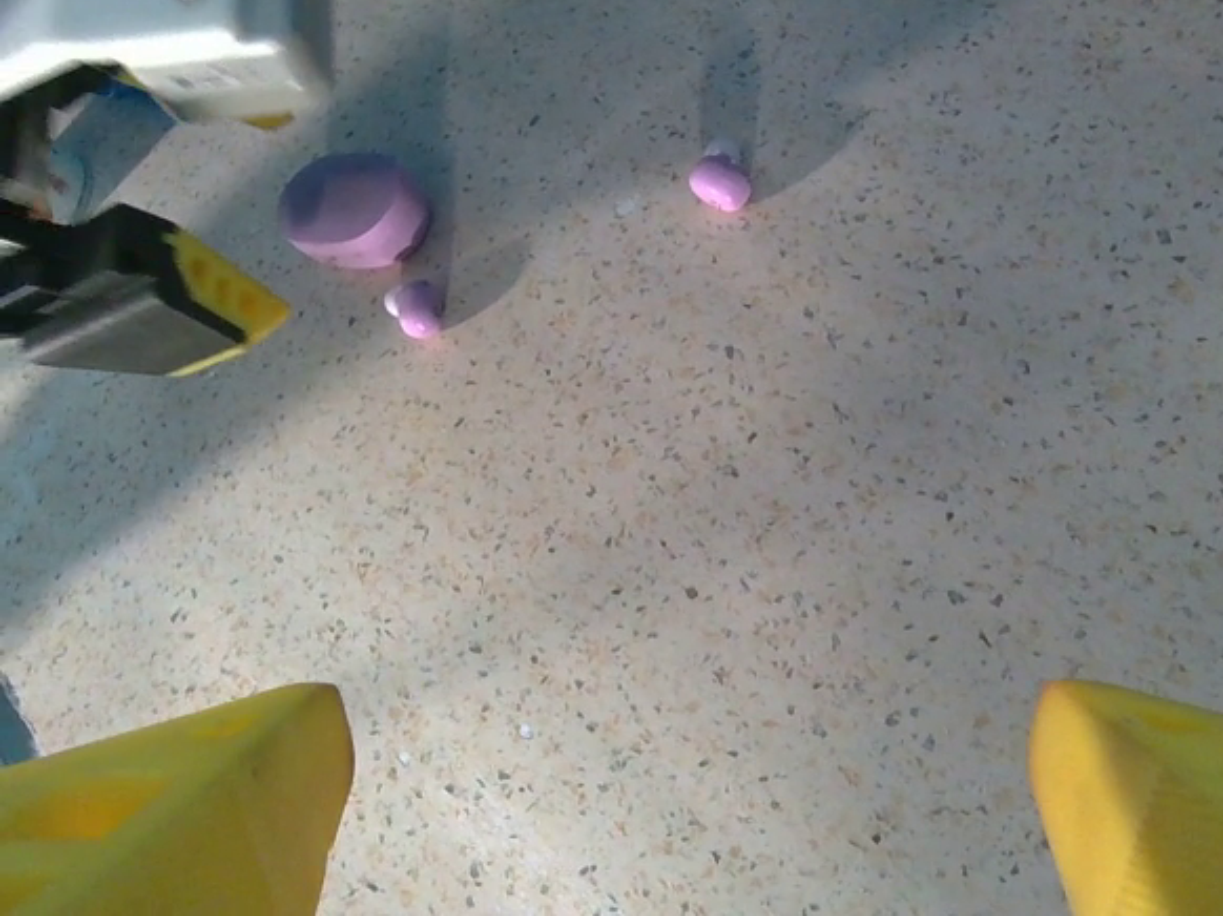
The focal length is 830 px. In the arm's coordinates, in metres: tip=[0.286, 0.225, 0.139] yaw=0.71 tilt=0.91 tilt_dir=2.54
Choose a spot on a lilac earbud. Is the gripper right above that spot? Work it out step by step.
Lilac earbud: at (721, 185)
Where the gripper would land: (852, 752)
Gap right in the image ≈ -0.024 m
Gap up in the image ≈ 0.168 m
Image right, in the arm's axes = (cos(yaw), sin(yaw)) = (cos(0.71), sin(0.71)) = (0.758, 0.652)
Image up, in the arm's axes = (-sin(yaw), cos(yaw)) = (-0.652, 0.758)
Move = gap right · image right + gap up · image up = -0.024 · (0.758, 0.652) + 0.168 · (-0.652, 0.758) = (-0.128, 0.112) m
Goal = tip + move = (0.286, 0.225) + (-0.128, 0.112) = (0.158, 0.337) m
Length of the move = √((-0.128)² + 0.112²) = 0.170 m
Lined up (within 0.02 m)? 0.170 ≥ 0.02, so no
